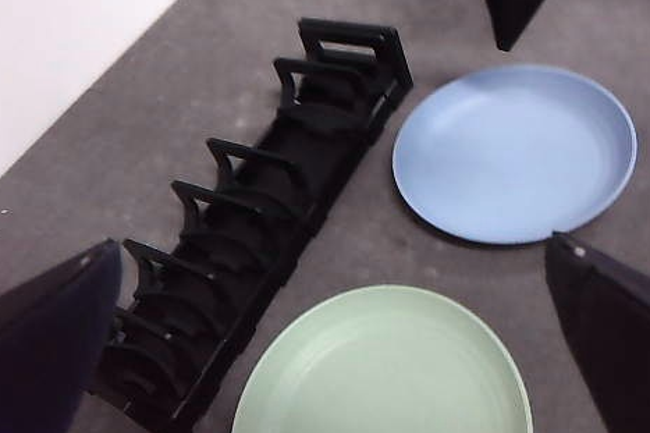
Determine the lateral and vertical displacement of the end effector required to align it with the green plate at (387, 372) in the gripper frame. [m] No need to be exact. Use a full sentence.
The alignment correction needed for the green plate at (387, 372) in the gripper's own frame is 0.04 metres right and 0.25 metres down.
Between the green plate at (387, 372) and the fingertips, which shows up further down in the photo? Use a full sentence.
The green plate at (387, 372) is further down in the photo.
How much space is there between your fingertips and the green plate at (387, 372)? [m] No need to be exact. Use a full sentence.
The Euclidean distance from the gripper fingertips to the green plate is 0.36 metres.
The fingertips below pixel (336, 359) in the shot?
No.
